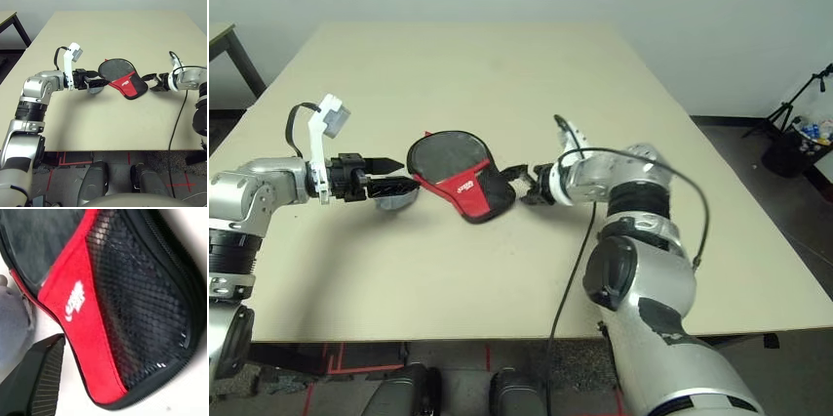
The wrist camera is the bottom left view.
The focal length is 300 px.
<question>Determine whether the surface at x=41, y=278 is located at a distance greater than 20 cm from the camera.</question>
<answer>yes</answer>
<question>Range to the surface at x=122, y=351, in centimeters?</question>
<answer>20.2 cm</answer>
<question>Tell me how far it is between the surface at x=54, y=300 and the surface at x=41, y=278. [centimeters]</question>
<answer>2.6 cm</answer>
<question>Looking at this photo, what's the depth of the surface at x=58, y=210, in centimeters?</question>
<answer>23.8 cm</answer>
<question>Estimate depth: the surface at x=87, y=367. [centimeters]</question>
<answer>23.5 cm</answer>
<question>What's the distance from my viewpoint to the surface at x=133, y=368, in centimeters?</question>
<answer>19.7 cm</answer>
